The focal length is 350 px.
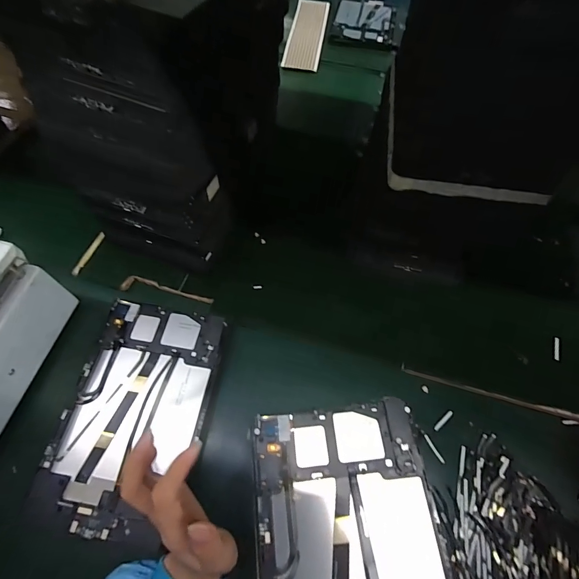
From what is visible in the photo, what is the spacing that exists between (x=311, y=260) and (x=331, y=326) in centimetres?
10.0

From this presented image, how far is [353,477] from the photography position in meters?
0.311

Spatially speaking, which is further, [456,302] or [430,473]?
[456,302]

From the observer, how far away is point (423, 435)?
402 mm

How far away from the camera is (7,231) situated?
54.7 cm

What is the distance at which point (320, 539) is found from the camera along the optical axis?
0.290m

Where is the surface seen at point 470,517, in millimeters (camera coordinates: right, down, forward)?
(187, 237, 365)

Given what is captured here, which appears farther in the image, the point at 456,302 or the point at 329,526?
the point at 456,302

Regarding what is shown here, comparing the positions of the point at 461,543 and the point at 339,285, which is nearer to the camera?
the point at 461,543

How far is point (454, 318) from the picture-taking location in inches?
18.55

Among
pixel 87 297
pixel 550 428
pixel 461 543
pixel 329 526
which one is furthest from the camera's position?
pixel 87 297

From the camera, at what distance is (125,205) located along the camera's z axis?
384 mm

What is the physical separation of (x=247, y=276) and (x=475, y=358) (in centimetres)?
32.2

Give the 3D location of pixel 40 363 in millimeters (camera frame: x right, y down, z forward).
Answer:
(-301, 89, 424)

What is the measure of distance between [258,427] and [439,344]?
27.0 centimetres

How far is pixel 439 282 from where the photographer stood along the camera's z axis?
0.478 m

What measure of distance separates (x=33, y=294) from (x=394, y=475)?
417 millimetres

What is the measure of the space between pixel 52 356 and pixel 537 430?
59.0cm

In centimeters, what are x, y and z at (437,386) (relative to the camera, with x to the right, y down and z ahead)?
(18.1, 11.9, 43.0)

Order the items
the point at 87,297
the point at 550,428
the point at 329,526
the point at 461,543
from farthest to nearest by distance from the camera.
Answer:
the point at 87,297 > the point at 550,428 > the point at 461,543 > the point at 329,526

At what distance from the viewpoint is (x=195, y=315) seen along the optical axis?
0.444 meters

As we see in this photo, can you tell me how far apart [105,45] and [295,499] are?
0.386m

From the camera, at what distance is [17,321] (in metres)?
0.380
